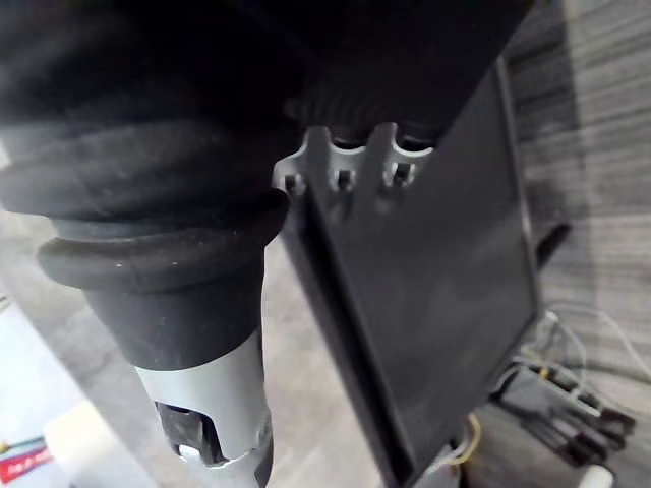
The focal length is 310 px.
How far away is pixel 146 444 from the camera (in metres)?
0.199

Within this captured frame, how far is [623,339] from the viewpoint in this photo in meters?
0.623

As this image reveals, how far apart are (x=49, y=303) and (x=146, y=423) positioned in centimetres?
9.5

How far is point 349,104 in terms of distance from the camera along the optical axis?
3.06 inches

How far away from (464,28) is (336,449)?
0.326m

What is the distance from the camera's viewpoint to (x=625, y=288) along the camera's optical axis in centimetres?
57.7

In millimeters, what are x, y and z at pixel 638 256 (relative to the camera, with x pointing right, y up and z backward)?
(574, 0, -537)

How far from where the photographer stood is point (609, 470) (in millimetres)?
779

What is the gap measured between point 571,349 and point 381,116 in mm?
892

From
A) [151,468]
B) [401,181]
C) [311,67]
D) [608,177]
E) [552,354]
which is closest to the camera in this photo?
[311,67]

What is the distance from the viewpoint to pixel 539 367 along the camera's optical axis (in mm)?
782

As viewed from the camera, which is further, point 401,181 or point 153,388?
point 401,181

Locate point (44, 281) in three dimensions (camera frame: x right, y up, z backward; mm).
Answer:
(-150, -13, -166)

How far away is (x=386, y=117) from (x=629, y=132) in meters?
0.625

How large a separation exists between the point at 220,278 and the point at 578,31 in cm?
67.4

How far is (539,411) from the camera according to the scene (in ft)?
2.621

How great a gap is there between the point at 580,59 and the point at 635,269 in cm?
38.4

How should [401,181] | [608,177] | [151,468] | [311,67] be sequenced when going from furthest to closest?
[608,177] → [151,468] → [401,181] → [311,67]

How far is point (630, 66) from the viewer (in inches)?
16.97

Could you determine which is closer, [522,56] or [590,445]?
[522,56]

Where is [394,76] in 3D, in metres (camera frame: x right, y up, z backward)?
(0.019, 0.044, -0.074)

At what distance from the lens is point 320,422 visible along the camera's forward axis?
0.279 metres
